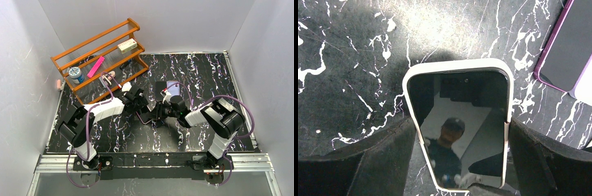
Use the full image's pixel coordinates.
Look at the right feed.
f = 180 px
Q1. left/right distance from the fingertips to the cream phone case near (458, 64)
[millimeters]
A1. left: 2 millimeters

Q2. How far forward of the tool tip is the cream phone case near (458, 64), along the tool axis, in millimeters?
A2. 11 millimeters

